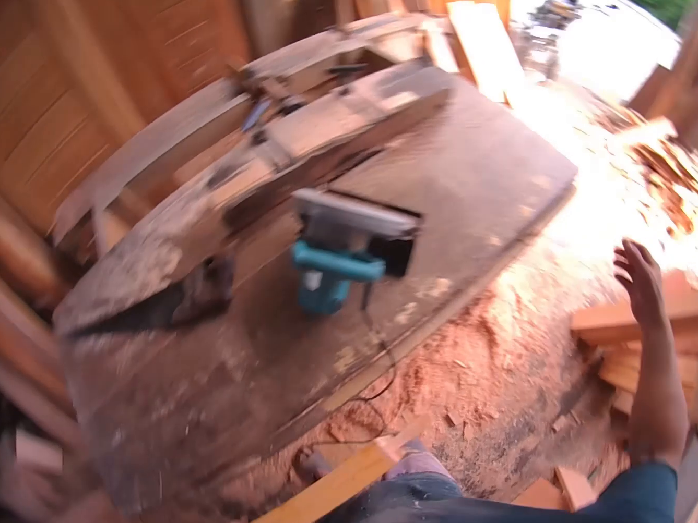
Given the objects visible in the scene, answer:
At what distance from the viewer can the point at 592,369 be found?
1.223m

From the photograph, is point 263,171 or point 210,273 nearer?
point 210,273

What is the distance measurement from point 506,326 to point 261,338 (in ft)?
3.838

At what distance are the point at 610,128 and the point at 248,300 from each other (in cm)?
306.5

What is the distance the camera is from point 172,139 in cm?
101.3

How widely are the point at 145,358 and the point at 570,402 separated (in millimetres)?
1714

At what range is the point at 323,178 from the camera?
747 millimetres

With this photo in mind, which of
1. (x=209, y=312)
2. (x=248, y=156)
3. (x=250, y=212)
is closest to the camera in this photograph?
(x=209, y=312)

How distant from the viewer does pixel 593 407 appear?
1.130m

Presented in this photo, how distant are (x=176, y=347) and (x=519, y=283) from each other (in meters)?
1.449

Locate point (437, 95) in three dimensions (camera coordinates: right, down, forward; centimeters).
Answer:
(25.1, -49.0, 82.6)

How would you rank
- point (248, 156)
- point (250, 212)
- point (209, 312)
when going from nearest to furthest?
point (209, 312) < point (250, 212) < point (248, 156)

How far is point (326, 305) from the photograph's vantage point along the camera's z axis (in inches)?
22.01

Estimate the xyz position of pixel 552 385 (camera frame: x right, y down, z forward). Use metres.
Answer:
(0.970, 0.596, 1.232)

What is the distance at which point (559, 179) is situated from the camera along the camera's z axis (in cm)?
69.0

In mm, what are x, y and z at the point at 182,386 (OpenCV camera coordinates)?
(-361, 261, 583)

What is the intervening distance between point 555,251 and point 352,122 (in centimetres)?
137.2

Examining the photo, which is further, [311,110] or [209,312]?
[311,110]

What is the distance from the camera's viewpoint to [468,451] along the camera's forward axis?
1165mm

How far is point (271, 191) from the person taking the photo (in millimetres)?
728

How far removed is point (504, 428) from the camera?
46.24 inches

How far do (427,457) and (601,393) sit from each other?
3.940 ft
